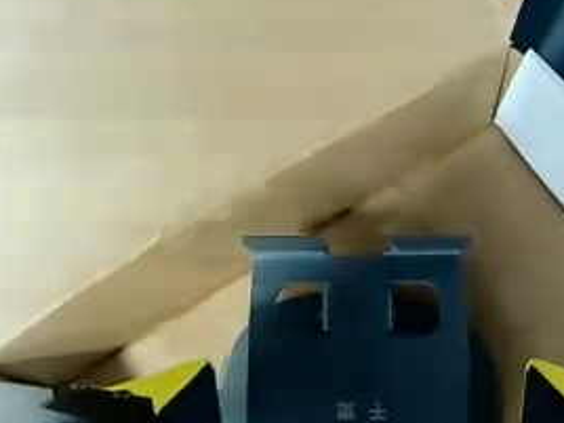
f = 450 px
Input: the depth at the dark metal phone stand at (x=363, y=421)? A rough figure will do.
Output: ~10cm
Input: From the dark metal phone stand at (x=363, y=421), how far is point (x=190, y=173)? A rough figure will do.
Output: ~7cm
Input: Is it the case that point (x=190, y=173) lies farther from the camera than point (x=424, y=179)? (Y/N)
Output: N
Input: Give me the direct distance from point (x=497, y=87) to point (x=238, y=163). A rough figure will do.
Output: ~9cm
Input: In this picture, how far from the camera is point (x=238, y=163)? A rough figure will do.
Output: ~11cm
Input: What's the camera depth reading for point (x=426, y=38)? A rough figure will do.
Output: ~11cm
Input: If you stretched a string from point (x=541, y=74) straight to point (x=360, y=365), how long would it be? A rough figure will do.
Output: ~10cm
